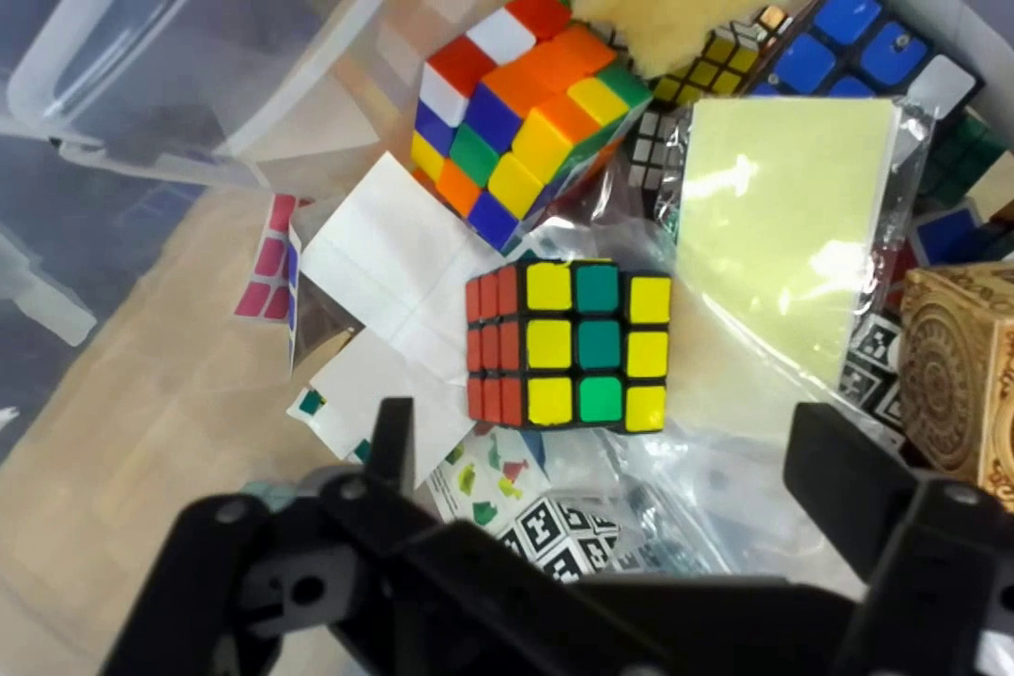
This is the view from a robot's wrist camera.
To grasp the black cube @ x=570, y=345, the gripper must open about 7.3 cm.
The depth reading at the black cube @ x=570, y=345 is 22.5 cm.
